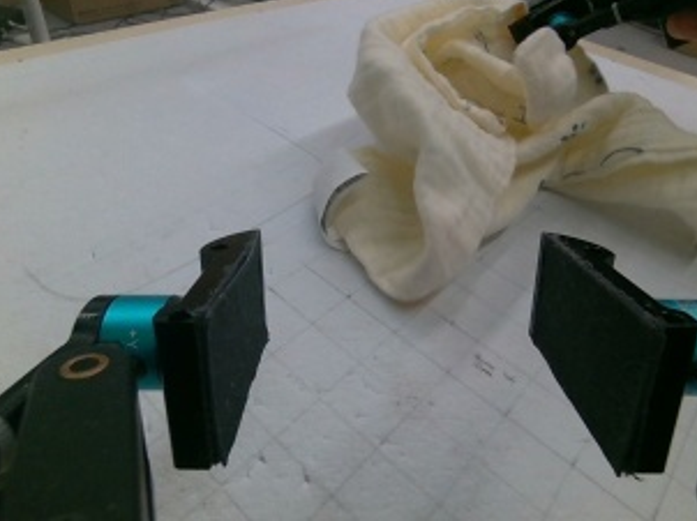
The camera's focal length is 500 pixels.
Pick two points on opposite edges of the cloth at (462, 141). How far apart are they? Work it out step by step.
Real size ≈ 16.7 cm
Opposite edges: (322, 168), (651, 106)
Size in the image = √((651 - 322)² + (168 - 106)²) = 335 px
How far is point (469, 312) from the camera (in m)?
0.199
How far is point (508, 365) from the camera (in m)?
0.181
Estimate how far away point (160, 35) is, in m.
0.380
